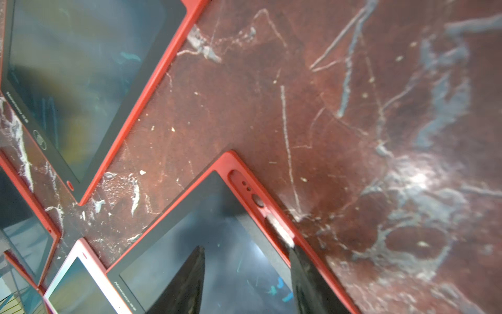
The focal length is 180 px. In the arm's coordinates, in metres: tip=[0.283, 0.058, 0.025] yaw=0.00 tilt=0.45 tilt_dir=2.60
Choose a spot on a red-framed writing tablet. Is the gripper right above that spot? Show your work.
Red-framed writing tablet: pixel (217, 245)
Going straight down, the gripper lands at: (255, 240)
Error right in the picture ≈ -0.028 m
Error up in the picture ≈ -0.012 m
Picture right, in the arm's axes = (cos(yaw), sin(yaw)) = (cos(0.00), sin(0.00)) = (1.000, 0.000)
Picture up, in the arm's axes = (-sin(yaw), cos(yaw)) = (0.000, 1.000)
Move = error right * picture right + error up * picture up = -0.028 * (1.000, 0.000) + (-0.012) * (0.000, 1.000) = (-0.028, -0.012) m
Target = tip + move = (0.283, 0.058) + (-0.028, -0.012) = (0.255, 0.046) m
Distance to move = sqrt((-0.028)^2 + (-0.012)^2) = 0.030 m
Lined up (within 0.02 m)? 0.030 >= 0.02, so no
